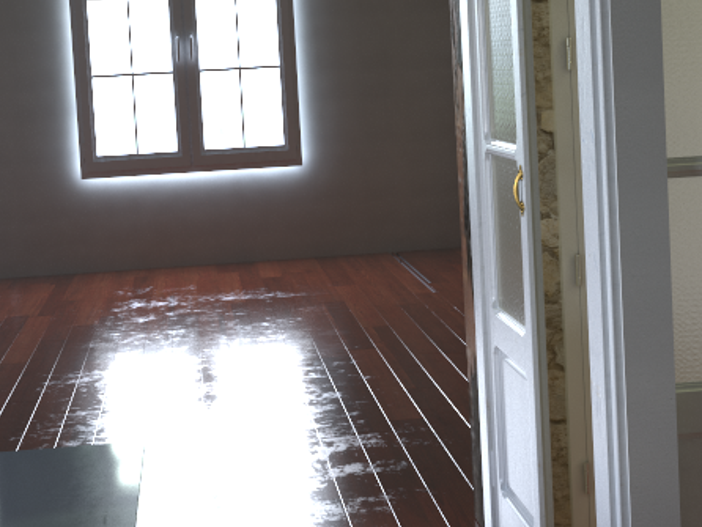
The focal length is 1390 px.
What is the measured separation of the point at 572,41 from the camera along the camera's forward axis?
12.7 ft

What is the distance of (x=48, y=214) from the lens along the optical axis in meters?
9.94

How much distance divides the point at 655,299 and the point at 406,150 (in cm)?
755

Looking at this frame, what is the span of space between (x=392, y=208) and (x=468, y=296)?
608 cm

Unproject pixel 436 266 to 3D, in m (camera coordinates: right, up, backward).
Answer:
(0.58, -0.02, -9.44)

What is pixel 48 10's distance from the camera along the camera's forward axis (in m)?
9.74

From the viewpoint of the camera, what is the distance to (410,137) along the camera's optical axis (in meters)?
10.2

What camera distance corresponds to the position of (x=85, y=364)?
6864 mm

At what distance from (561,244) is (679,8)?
1302 mm

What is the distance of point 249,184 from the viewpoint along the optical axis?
1007 centimetres

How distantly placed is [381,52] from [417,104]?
463 mm

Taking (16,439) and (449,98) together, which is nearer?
(16,439)

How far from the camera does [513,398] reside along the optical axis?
11.9 feet

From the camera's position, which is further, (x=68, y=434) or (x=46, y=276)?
(x=46, y=276)

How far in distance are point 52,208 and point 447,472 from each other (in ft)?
19.0

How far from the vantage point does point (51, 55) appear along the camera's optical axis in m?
9.78

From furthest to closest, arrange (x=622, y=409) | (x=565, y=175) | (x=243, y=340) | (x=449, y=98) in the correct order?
(x=449, y=98) → (x=243, y=340) → (x=565, y=175) → (x=622, y=409)

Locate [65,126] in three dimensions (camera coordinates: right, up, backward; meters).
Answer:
(-2.04, 0.98, -9.86)

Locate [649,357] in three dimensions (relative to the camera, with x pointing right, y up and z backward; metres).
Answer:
(0.57, -0.18, -2.70)

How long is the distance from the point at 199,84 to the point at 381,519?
235 inches

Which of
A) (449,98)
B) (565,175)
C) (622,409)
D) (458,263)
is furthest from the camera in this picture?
(449,98)

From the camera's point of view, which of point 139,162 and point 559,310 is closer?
point 559,310

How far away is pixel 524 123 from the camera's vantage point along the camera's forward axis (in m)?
3.26
